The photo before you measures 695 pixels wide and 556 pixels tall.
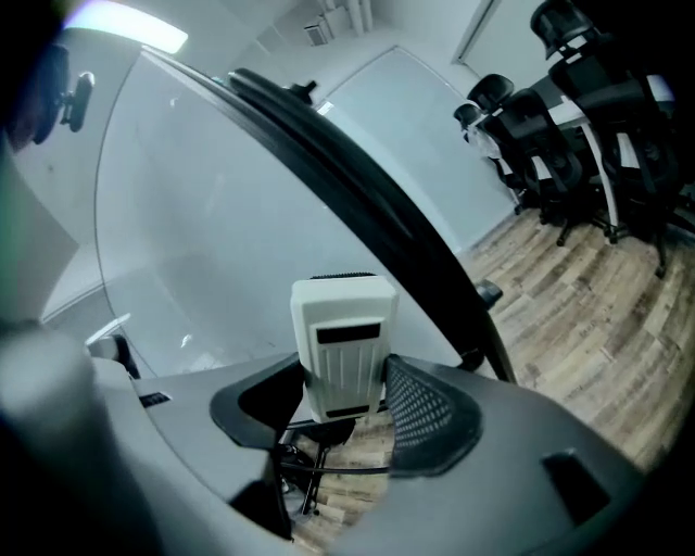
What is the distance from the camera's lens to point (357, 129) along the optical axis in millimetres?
1422

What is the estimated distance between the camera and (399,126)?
133.3cm

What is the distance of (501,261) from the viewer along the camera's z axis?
1133 millimetres

